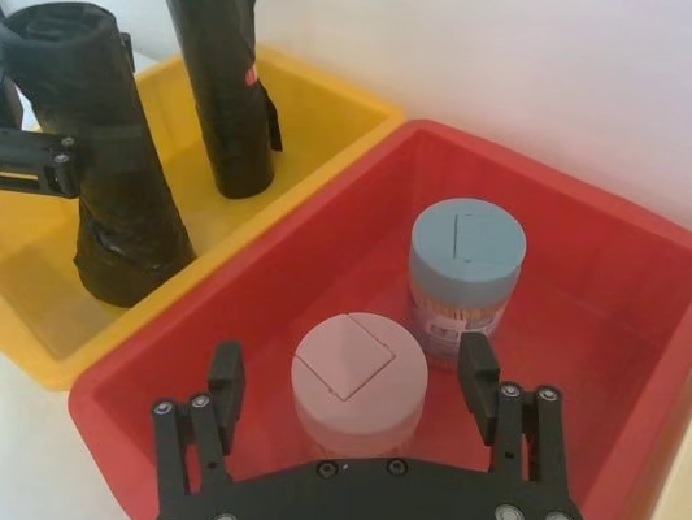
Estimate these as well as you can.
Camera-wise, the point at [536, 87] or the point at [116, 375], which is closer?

The point at [116, 375]

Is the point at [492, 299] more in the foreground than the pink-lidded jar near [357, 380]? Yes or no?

No

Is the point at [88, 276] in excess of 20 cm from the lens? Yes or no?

Yes

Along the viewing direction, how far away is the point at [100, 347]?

20.6 cm

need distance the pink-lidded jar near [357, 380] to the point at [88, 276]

19.2 cm

